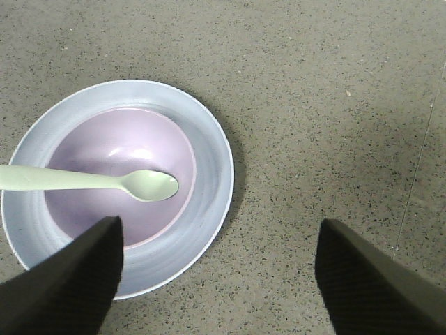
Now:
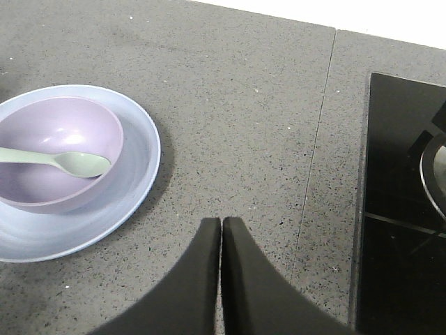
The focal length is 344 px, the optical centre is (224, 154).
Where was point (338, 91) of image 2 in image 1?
out of view
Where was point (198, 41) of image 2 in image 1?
[280, 16]
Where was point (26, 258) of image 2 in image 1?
hidden
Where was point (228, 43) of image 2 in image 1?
[316, 21]
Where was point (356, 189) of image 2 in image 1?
out of view
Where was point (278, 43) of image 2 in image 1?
[378, 24]
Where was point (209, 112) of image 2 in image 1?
[288, 119]
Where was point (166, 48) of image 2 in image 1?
[241, 24]
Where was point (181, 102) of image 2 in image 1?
[256, 102]
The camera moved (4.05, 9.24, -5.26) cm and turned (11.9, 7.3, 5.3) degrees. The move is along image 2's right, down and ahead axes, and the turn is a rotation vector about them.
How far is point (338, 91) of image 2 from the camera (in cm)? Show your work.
In image 1: out of view, so can't triangulate
Depth ~ 47.5 cm
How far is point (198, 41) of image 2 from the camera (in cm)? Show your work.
In image 1: (280, 16)
Lens distortion: small
Corrected for the turn = (280, 16) rotated by (-11.9, -7.3, -5.3) degrees = (225, 92)
Shift in y = 92 - 41 = 51 px
Pixels from centre = 92 - 154 = -62 px
Depth = (focal length * move down - pixels from centre * move ahead) / shift = (344 * 9.24 - (-62) * (-5.26)) / 51 = (3178.56 - 326.12) / 51 = 2852.44 / 51 = 55.9 cm
